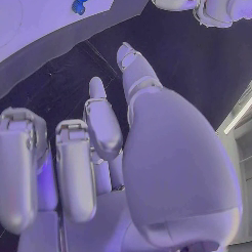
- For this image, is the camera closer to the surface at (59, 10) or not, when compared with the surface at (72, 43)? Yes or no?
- yes
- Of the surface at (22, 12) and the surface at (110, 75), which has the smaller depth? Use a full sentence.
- Out of the surface at (22, 12) and the surface at (110, 75), closest to the camera is the surface at (22, 12).
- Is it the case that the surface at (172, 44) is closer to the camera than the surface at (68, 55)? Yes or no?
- no
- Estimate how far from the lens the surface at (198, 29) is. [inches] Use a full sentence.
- The image puts the surface at (198, 29) at a depth of 31.9 inches.
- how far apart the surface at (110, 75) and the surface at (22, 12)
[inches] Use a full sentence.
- A straight line from the surface at (110, 75) to the surface at (22, 12) would be 30.4 inches long.
